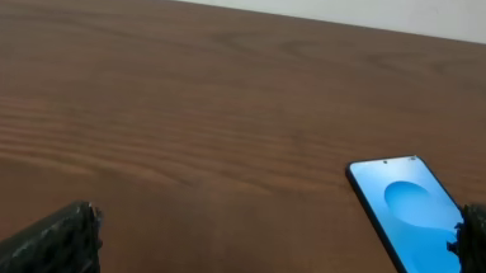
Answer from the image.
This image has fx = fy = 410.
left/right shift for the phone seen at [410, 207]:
0.103 meters to the right
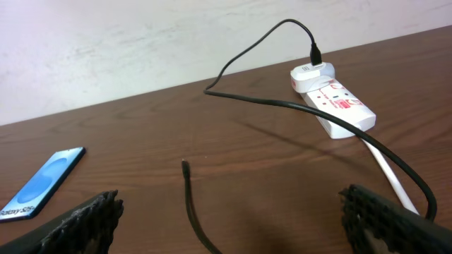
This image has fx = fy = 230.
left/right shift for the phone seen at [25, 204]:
0.312 meters to the left
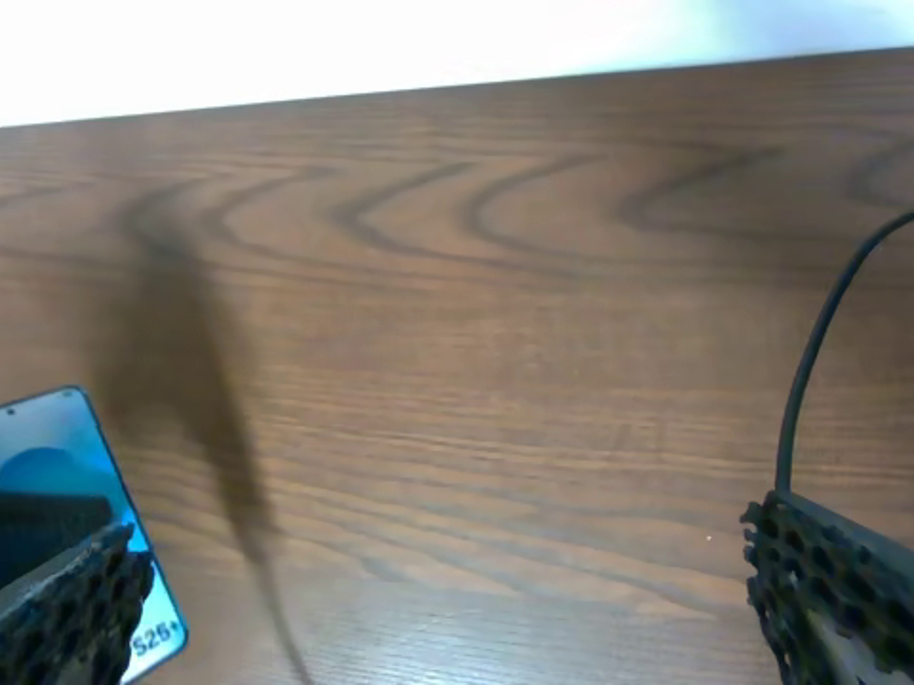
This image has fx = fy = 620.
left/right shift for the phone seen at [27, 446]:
0.207 meters to the left
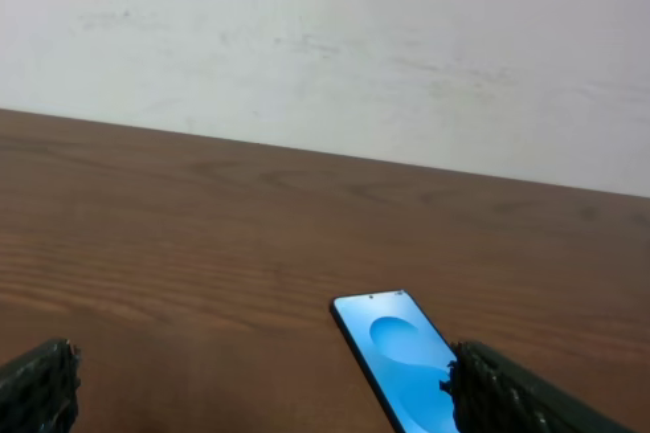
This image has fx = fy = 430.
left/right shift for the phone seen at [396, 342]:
0.100 meters to the right
